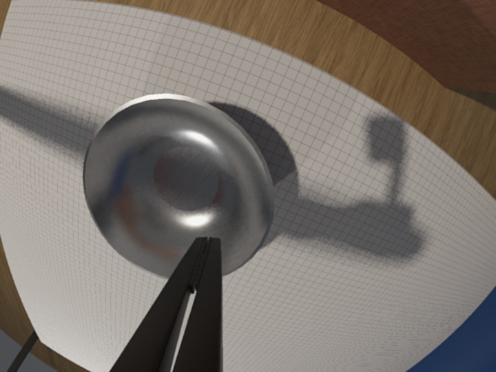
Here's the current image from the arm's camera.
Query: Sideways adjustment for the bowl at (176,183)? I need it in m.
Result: It comes to 0.055 meters left.
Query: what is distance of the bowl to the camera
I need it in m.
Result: Estimated at 0.240 meters.
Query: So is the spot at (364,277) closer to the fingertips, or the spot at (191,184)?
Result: Nearer: the spot at (191,184)
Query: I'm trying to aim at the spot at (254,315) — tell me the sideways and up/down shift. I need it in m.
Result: Correction is 0.027 meters right and 0.216 meters down.
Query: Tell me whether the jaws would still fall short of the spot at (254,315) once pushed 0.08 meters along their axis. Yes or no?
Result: Yes
